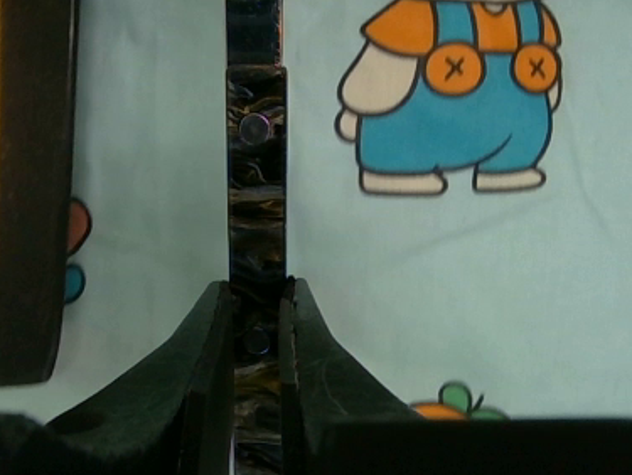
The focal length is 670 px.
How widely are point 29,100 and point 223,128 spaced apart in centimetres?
5.3

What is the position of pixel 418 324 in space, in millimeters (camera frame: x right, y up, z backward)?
(31, -26, -204)

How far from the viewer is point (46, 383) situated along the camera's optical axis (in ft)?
0.676

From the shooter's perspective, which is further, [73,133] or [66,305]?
[66,305]

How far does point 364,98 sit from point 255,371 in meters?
0.089

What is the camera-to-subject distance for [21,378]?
0.608 ft

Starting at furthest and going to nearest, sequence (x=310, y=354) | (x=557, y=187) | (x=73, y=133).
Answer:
(x=557, y=187) > (x=73, y=133) > (x=310, y=354)

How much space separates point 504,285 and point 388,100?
2.58 inches

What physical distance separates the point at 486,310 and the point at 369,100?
72 mm

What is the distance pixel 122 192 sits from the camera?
0.638 ft

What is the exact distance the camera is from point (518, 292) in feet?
0.666

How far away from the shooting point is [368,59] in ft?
0.617

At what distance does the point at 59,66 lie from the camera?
0.170m

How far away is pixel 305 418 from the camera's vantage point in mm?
74

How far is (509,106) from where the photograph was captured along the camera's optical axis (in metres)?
0.191

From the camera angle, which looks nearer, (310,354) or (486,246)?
(310,354)

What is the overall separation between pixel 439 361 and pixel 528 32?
0.100 m

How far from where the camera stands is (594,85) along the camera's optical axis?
19.2cm

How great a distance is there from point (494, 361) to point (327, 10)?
116mm

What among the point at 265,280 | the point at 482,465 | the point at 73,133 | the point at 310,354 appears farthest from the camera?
the point at 73,133

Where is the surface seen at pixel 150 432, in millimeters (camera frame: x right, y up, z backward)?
(-16, -19, -66)

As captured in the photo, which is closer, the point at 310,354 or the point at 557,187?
the point at 310,354

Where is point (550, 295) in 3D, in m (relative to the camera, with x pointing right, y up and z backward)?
(0.070, -0.017, -0.204)
